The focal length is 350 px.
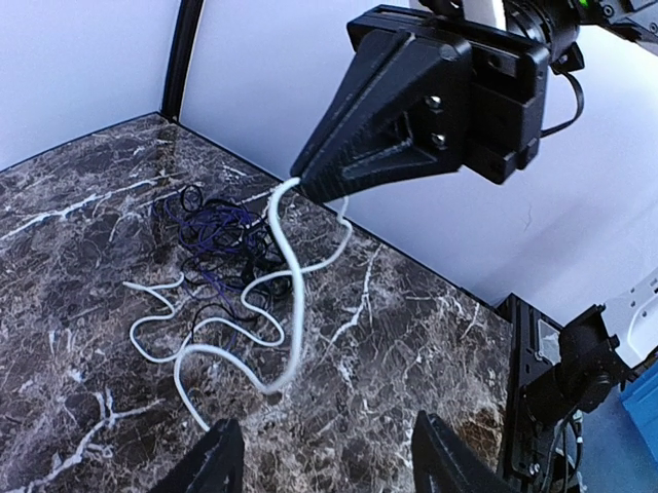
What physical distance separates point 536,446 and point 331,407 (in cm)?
25.0

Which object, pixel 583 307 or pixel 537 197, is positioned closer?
pixel 537 197

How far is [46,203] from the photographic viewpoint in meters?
0.34

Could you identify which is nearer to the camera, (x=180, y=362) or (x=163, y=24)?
(x=180, y=362)

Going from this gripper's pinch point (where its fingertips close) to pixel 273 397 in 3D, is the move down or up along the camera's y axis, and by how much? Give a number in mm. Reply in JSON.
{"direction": "down", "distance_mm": 74}

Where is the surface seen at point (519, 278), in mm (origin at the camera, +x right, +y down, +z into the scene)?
(325, 51, 511)

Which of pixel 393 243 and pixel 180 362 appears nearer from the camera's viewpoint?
pixel 180 362

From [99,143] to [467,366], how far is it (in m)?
0.60

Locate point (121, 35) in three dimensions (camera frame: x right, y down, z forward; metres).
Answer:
(-0.319, -0.341, 0.433)

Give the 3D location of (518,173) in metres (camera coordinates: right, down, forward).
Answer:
(0.281, -0.106, 0.439)

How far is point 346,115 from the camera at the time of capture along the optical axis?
133mm

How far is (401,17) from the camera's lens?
0.462 ft

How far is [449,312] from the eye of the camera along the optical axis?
0.44 metres

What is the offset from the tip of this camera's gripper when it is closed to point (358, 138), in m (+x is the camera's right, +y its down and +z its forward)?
(0.012, -0.096, 0.038)

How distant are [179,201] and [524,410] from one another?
1.623ft

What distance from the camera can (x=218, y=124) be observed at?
2.033ft

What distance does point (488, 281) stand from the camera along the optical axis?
53.8 centimetres

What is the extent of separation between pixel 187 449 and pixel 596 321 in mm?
394

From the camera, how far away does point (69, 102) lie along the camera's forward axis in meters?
0.42

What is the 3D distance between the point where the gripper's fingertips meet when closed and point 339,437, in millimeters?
211

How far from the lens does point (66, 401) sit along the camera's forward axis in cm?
20.8

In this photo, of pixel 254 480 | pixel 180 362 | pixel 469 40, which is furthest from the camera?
pixel 180 362

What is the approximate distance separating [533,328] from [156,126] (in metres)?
0.70

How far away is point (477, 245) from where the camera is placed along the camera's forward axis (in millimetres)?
518

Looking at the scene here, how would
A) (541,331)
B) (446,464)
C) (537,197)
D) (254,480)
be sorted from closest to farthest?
(446,464)
(254,480)
(537,197)
(541,331)

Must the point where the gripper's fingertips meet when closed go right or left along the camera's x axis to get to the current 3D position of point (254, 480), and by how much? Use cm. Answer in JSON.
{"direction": "left", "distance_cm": 5.2}

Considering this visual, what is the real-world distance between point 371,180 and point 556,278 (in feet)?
1.64
